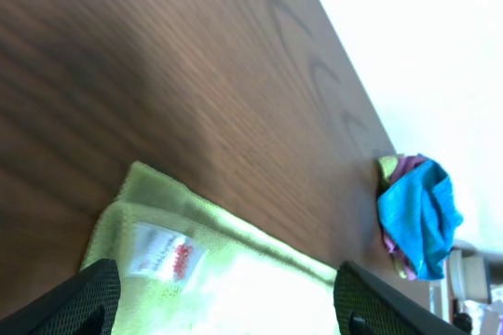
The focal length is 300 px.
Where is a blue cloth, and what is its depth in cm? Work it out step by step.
Location: (419, 215)
Edges: (400, 179), (449, 249)
Apparent span = sqrt((449 - 400)**2 + (249 - 179)**2) = 85 px
Actual span ~ 12.6 cm
Depth = focal length * actual span / apparent span = 300 * 12.6 / 85 = 44.5 cm
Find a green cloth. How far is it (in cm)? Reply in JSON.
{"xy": [257, 288], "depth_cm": 22.0}
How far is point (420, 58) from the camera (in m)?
0.451
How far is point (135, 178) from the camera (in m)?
0.153
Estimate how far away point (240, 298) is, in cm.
20.5
